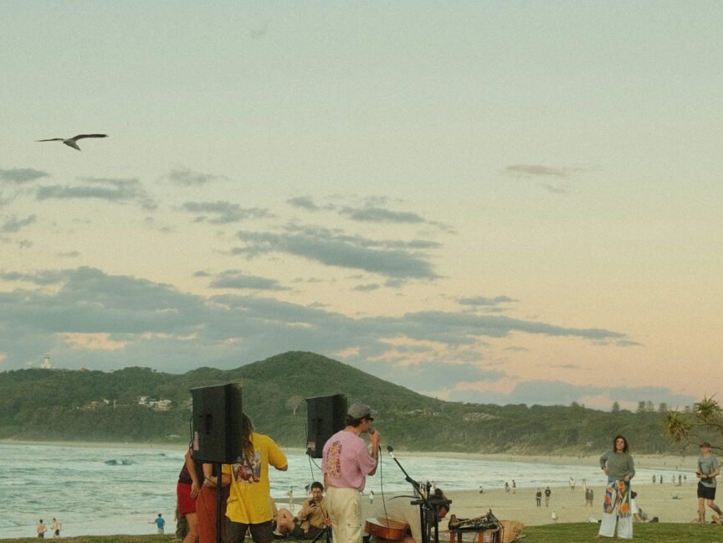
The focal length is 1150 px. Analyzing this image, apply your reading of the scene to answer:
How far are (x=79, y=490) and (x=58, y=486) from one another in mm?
4405

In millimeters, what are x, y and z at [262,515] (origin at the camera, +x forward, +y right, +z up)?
(8918, -776, -1912)

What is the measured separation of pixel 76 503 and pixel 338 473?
46.0m

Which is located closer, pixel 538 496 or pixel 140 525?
pixel 140 525

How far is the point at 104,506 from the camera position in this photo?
162ft

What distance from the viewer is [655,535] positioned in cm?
1638

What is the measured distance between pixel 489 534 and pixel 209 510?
7.89 feet

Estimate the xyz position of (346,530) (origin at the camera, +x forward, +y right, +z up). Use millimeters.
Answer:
(8573, -110, -1939)

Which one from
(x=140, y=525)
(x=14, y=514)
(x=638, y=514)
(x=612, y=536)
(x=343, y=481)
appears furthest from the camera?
(x=14, y=514)

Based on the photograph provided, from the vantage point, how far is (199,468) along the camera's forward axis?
964 centimetres

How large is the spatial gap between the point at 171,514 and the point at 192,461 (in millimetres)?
36885

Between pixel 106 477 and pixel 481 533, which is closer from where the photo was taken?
pixel 481 533

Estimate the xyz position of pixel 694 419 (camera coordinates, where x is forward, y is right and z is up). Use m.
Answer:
(22.25, 6.38, -2.84)

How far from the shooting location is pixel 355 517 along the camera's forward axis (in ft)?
28.2

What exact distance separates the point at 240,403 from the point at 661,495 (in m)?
47.1

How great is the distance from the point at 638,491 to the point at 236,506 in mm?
51185

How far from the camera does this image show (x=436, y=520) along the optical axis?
863 cm

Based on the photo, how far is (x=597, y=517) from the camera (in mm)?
37325

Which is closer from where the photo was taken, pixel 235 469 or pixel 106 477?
pixel 235 469

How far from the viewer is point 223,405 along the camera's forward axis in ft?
26.9

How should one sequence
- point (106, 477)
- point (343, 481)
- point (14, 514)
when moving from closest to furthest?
point (343, 481) → point (14, 514) → point (106, 477)

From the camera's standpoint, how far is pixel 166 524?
39.7m

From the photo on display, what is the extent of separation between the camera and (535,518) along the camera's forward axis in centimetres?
3764
